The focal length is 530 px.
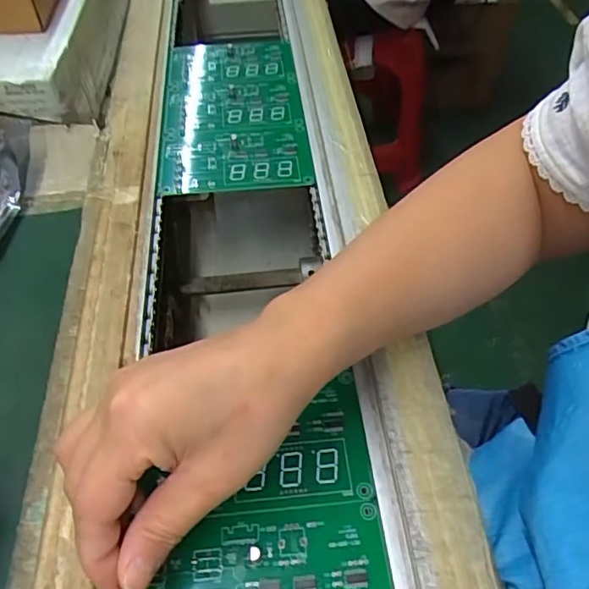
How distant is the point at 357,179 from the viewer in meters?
0.405

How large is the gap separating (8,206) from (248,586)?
30.3 centimetres

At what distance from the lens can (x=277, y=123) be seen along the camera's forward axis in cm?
47.7

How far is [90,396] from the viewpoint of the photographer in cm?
29.6

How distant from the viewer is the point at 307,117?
0.464 m

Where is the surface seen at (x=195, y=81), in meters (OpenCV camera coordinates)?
(-0.098, -0.209, 0.523)

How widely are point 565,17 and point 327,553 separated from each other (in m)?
2.357

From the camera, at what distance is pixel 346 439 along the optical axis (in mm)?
288

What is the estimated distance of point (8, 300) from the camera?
0.337m

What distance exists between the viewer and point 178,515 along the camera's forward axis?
0.216m

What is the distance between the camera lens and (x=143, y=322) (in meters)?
0.338

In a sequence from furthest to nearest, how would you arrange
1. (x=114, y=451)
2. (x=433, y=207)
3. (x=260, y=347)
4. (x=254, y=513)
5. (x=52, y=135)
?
(x=52, y=135) → (x=433, y=207) → (x=254, y=513) → (x=260, y=347) → (x=114, y=451)

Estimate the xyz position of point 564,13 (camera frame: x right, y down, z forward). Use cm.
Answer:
(102.2, -106.0, 201.7)

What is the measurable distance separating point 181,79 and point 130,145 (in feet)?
0.395

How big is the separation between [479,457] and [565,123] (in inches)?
9.95

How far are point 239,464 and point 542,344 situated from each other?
1.005 m

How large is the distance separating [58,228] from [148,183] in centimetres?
7.9

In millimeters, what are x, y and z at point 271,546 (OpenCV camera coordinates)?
(-11, 121, 256)

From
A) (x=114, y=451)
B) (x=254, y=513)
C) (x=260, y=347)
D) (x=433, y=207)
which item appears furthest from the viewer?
(x=433, y=207)

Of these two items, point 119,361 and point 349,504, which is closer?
point 349,504

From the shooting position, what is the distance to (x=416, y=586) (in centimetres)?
23.6

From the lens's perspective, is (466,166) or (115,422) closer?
(115,422)
